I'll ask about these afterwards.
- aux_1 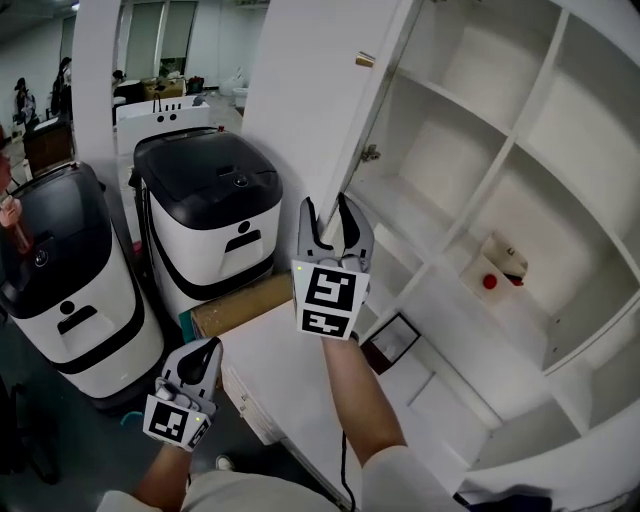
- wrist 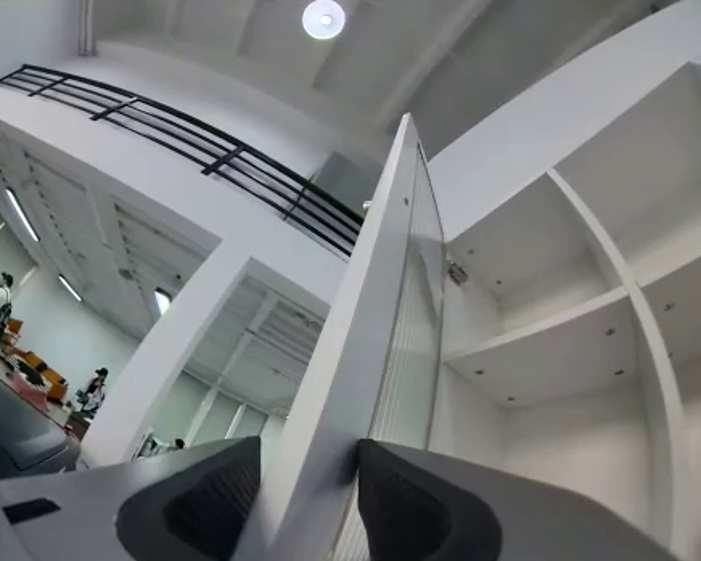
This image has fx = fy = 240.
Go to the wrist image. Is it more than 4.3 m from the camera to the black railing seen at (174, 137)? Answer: No.
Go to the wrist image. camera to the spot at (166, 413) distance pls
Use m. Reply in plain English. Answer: That's 4.18 m.
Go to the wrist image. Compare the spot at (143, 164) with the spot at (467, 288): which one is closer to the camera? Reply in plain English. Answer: The spot at (467, 288) is closest.
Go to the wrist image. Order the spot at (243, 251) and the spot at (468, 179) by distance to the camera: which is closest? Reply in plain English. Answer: The spot at (468, 179) sits closer.
